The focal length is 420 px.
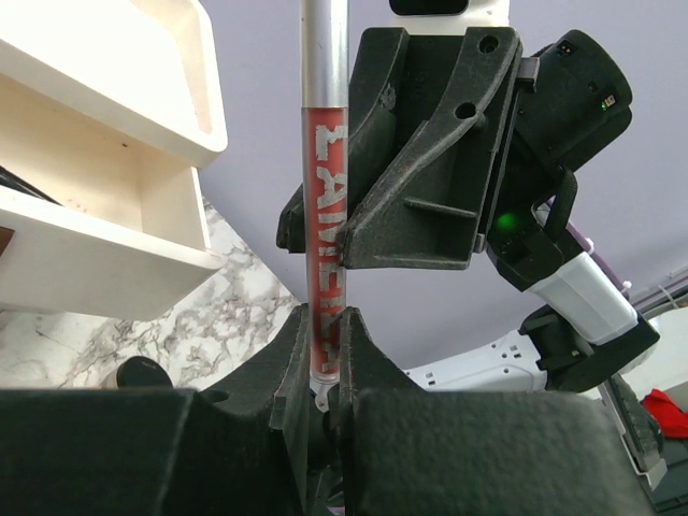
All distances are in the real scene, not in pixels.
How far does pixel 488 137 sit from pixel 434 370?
387 millimetres

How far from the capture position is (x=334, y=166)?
12.0 cm

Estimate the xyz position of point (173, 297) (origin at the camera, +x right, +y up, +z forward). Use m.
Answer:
(-0.123, -0.024, 0.296)

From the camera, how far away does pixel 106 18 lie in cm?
32.6

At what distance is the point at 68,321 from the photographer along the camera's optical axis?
422 mm

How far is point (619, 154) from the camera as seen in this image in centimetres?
64.1

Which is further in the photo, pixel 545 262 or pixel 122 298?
pixel 545 262

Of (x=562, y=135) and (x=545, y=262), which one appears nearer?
(x=562, y=135)

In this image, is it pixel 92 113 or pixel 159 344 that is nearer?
pixel 92 113

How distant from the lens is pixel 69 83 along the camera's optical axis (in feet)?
0.794

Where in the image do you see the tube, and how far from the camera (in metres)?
[323,195], 0.123 metres

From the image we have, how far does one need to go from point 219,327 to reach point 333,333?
48.8cm

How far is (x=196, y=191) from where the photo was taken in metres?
0.313

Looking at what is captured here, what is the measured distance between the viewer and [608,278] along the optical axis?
401mm

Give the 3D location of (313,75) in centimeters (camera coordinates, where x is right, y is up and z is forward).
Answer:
(-0.9, 5.0, 11.2)

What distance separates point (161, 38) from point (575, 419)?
46.1cm

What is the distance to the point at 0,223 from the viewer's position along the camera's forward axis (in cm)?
19.3

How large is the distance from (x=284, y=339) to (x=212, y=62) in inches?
13.81
